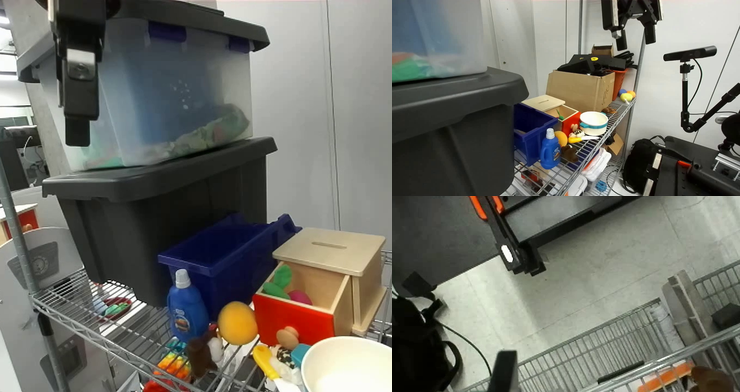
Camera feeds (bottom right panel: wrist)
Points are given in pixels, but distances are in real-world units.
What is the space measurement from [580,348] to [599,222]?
1.202 feet

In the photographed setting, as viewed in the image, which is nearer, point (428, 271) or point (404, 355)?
point (428, 271)

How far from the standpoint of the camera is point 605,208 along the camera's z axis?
3.663 ft

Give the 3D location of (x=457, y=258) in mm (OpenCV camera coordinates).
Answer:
(-130, -42, 498)

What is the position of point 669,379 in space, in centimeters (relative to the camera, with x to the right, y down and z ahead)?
(21.6, 18.0, 86.6)

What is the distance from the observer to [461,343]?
4.287 feet

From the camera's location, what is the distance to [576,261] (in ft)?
4.04

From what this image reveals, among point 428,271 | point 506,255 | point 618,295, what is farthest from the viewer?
point 618,295

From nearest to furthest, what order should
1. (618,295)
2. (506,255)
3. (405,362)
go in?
(506,255)
(405,362)
(618,295)

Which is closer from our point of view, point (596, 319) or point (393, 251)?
point (393, 251)

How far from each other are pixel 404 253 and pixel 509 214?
0.14 m

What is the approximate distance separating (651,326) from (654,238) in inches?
10.24

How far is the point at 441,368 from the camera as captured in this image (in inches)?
48.86

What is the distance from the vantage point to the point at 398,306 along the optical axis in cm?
122.1

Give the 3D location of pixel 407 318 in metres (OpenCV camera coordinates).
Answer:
(-0.463, 0.070, 1.207)

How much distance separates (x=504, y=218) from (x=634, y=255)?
30.50 inches

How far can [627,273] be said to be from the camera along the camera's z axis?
1.21 meters

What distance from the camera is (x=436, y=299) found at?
1.26 metres

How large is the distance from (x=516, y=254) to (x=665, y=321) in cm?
67.3

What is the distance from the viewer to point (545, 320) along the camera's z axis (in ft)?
4.13

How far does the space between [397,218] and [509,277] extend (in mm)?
765

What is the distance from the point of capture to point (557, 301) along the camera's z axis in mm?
1249

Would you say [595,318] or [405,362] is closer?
[405,362]
